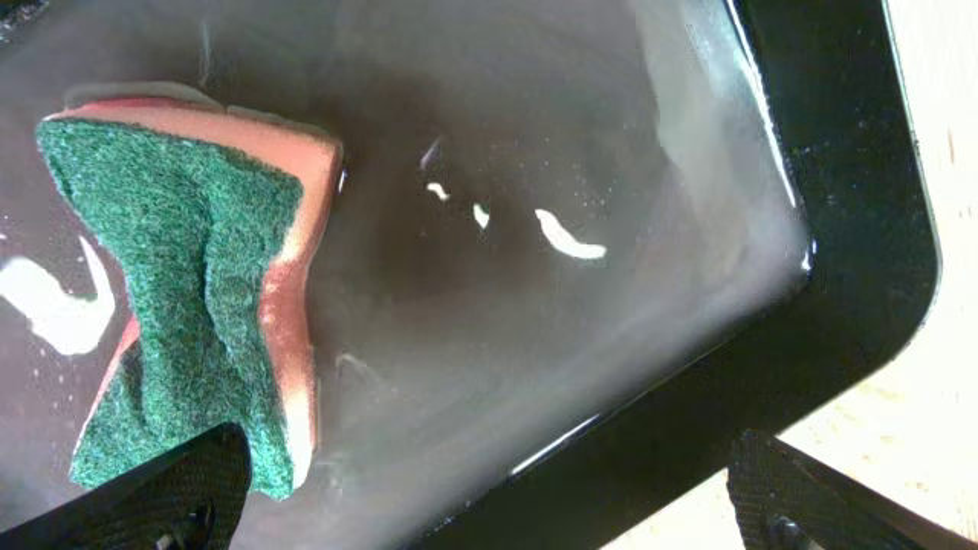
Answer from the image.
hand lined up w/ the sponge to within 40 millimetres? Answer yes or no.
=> No
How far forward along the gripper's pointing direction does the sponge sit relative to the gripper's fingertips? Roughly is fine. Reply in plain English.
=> The sponge: 22 millimetres.
